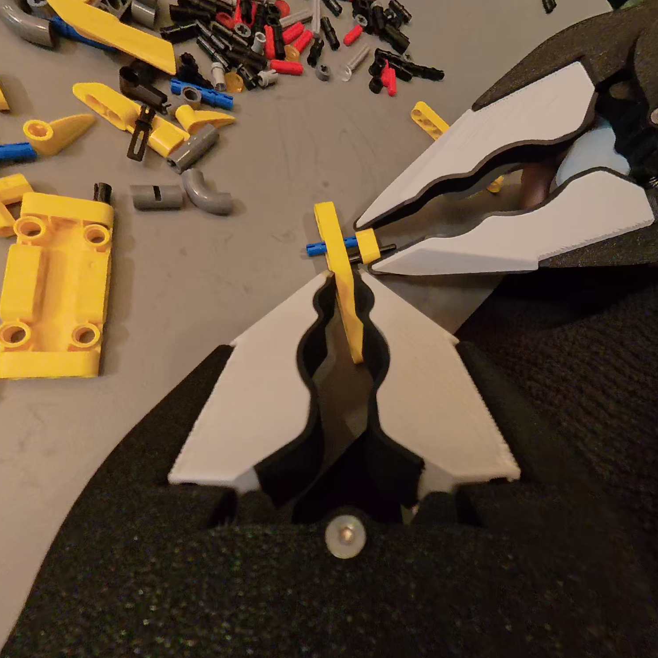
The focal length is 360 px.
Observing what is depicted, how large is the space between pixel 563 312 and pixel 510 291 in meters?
0.03

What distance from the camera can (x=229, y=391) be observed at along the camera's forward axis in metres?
0.08

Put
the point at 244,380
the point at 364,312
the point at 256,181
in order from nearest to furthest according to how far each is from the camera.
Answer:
the point at 244,380, the point at 364,312, the point at 256,181

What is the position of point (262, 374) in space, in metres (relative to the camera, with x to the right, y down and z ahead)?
(-0.015, 0.010, 0.087)

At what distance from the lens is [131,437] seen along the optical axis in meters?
0.07

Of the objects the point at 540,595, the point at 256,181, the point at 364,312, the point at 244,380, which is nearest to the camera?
the point at 540,595

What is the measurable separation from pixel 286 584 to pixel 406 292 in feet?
0.46

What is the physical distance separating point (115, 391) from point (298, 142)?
0.13m

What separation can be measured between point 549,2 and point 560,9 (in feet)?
0.09

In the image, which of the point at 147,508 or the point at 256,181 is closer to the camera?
the point at 147,508

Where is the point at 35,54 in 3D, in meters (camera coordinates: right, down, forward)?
(-0.103, -0.098, 0.126)

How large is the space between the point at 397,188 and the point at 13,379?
0.471 feet

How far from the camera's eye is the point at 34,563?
104mm

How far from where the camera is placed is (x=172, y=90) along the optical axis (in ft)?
0.46

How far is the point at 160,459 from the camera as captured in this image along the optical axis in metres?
0.07

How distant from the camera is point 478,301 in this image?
189 mm

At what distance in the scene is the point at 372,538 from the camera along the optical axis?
5.3cm

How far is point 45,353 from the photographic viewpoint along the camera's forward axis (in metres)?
0.11

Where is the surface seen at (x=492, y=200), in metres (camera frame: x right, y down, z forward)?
(0.103, -0.081, 0.211)

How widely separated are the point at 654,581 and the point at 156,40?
0.831 ft

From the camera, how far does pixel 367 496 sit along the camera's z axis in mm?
139

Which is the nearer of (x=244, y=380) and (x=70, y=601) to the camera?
(x=70, y=601)
